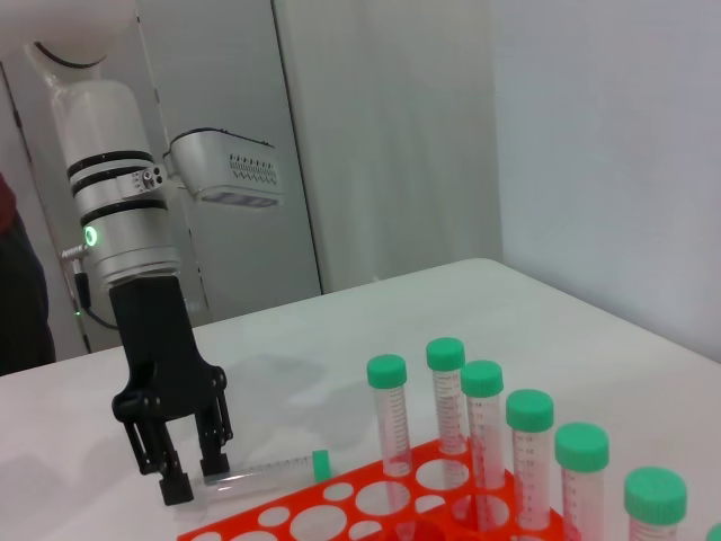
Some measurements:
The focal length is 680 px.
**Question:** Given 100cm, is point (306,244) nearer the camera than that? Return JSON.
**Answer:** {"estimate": false}

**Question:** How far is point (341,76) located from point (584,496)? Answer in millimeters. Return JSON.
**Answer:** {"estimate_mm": 1432}

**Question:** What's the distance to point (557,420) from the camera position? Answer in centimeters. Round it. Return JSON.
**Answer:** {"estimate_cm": 51}

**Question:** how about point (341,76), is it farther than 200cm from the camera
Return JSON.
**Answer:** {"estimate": false}

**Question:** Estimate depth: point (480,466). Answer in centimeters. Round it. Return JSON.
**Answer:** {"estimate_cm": 30}

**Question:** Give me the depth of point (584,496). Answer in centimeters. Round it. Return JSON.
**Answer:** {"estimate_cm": 26}

